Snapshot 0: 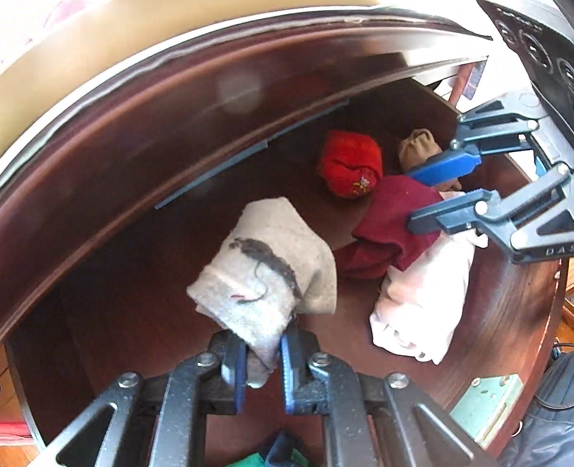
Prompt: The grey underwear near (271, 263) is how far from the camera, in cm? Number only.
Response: 11.1

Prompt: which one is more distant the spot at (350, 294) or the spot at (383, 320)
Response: spot at (350, 294)

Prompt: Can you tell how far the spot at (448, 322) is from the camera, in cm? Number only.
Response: 13.9

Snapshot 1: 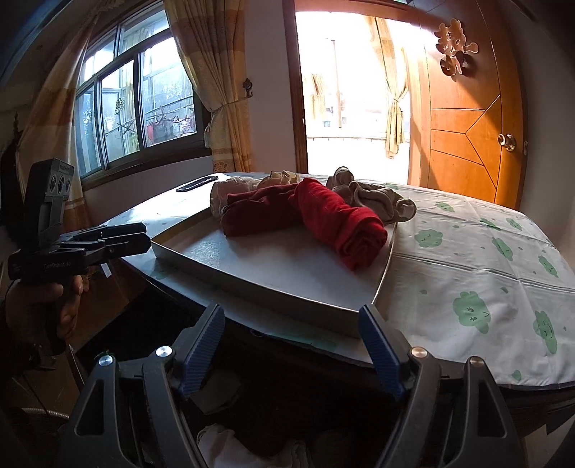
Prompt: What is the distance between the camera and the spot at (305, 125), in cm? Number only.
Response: 115.1

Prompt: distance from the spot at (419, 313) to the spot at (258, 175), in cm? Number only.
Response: 66.7

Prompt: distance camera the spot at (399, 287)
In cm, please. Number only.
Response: 19.8

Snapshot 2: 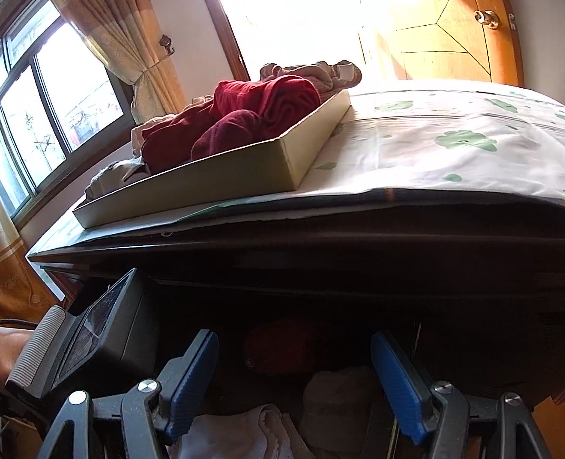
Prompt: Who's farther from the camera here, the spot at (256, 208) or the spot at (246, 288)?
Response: spot at (246, 288)

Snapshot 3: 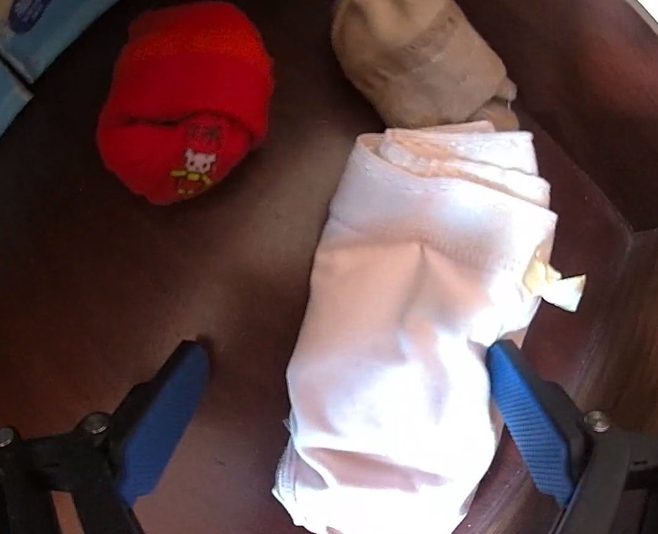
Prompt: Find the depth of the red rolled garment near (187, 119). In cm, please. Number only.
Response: 9.6

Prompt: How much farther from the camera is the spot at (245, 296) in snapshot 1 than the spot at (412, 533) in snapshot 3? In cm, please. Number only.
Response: 8.4

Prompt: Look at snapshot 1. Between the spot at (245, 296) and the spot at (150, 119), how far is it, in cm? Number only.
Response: 172.3

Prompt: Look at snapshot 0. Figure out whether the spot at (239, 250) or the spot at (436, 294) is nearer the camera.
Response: spot at (239, 250)

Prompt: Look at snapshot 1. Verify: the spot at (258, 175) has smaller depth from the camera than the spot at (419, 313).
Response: No.

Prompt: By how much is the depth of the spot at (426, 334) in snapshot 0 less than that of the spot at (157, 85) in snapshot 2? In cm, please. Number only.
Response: 86.4

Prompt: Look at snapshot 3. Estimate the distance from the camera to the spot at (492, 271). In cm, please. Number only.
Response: 10.1

